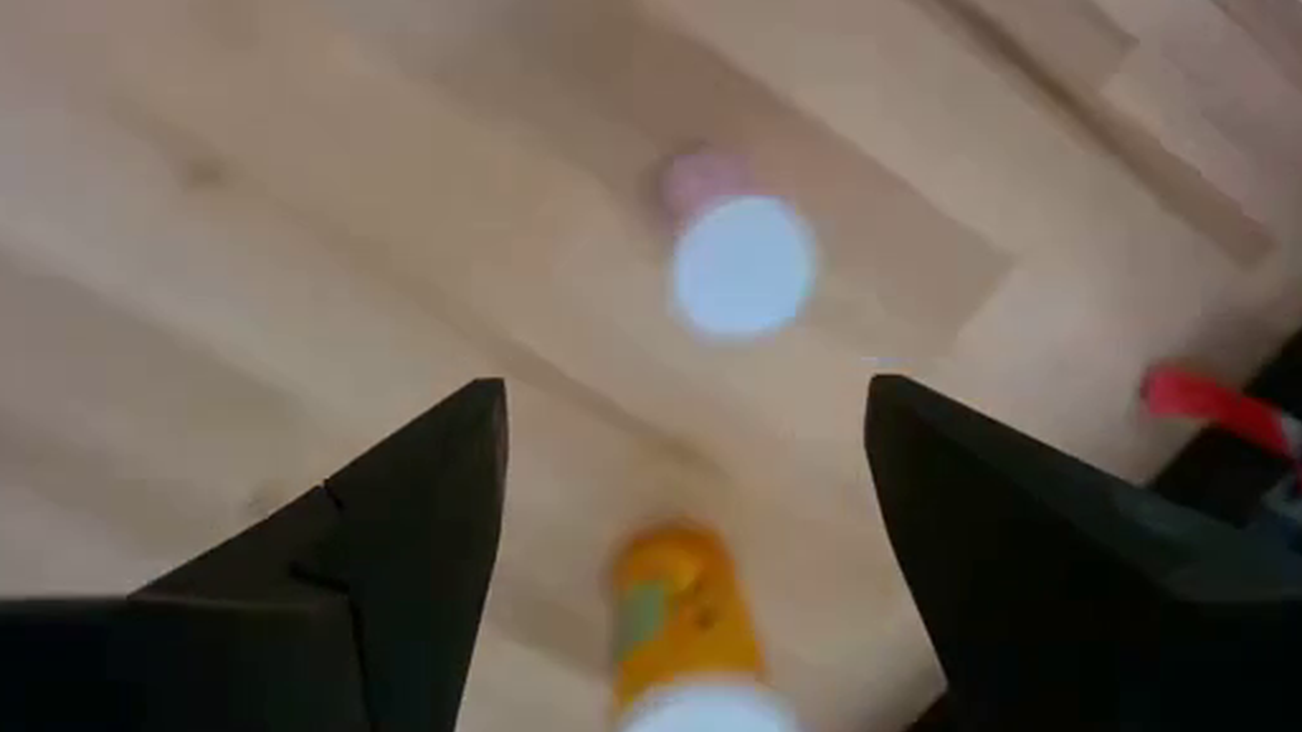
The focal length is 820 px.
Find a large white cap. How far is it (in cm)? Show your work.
Location: (720, 707)
Edge pixels: (632, 709), (786, 709)
Size in the image = 786 - 632 = 154 px
Physical size ≈ 3.6 cm
Distance = focal length · physical size / size in the image = 820 · 3.6 / 154 = 19.2 cm
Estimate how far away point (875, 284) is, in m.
0.213
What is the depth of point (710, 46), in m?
0.194
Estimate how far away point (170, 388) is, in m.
0.221
